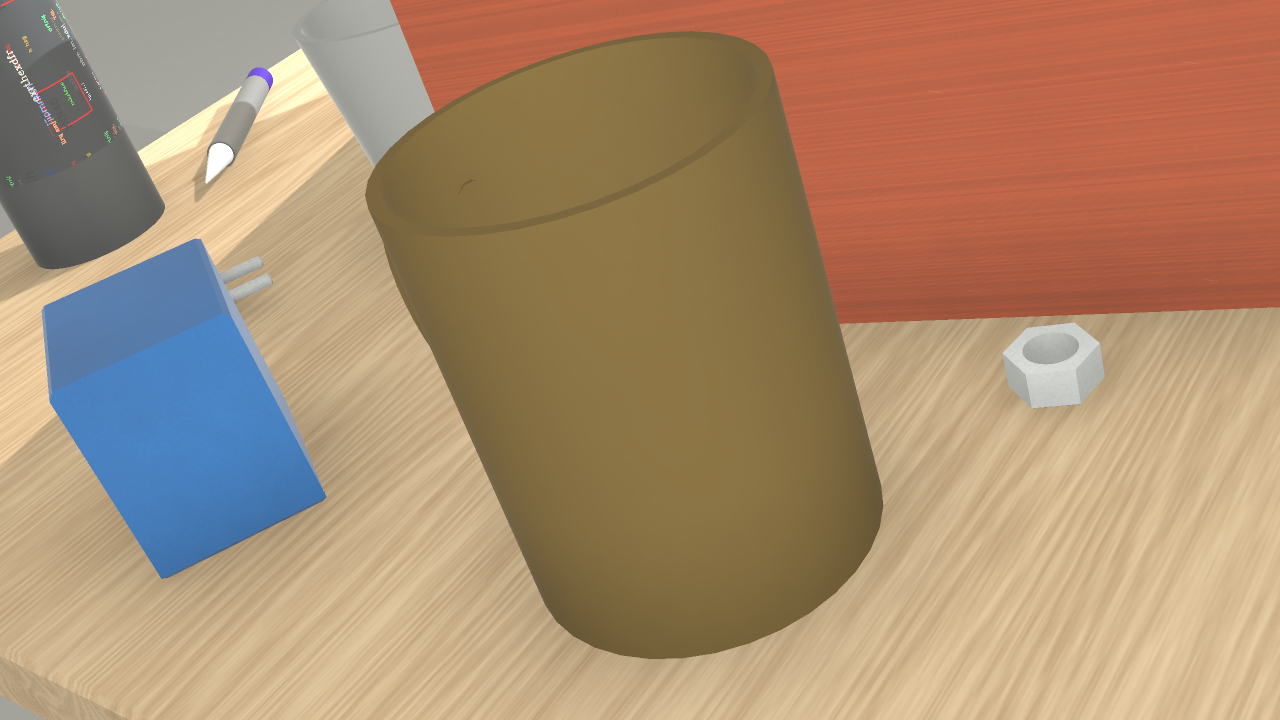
distance camera to the marker at column 238, row 121 = 66.0 cm
dist the block at column 176, row 408 to the nut at column 1054, row 365 = 21.7 cm
camera range to the nut at column 1054, row 365 = 32.4 cm
